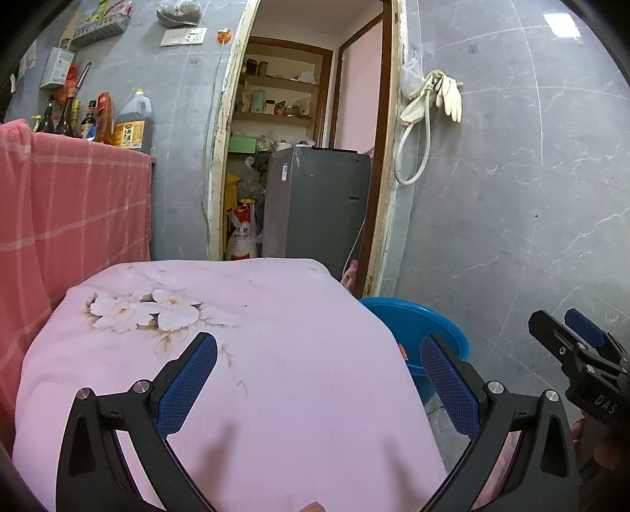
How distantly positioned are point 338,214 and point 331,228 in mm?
90

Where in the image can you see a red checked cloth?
(75, 208)

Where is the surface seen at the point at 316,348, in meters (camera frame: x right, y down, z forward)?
(0.000, 0.079, 0.222)

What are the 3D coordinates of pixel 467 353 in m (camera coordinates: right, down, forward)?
(0.287, 0.166, 0.373)

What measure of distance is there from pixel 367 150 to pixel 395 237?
2.269 feet

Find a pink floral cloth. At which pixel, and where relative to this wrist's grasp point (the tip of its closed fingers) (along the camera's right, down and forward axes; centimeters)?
[255,354], offset (-5.4, 4.4, 6.9)

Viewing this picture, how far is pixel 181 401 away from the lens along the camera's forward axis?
71 mm

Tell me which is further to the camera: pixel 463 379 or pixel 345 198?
pixel 345 198

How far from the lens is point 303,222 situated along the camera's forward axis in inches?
50.87

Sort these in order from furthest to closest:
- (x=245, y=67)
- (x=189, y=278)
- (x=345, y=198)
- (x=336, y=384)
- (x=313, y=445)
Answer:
(x=245, y=67)
(x=345, y=198)
(x=189, y=278)
(x=336, y=384)
(x=313, y=445)

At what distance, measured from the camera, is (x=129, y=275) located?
0.30m

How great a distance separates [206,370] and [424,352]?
10.5cm

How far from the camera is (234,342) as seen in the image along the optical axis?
0.681ft

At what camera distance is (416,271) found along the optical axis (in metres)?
1.02

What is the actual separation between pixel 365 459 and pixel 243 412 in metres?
0.09

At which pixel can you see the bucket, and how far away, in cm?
[413,327], 54.7 cm

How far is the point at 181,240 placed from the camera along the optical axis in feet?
2.48

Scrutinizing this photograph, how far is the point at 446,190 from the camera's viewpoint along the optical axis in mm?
827

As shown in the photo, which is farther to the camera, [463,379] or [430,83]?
[430,83]

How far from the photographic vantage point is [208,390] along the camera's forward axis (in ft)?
0.50
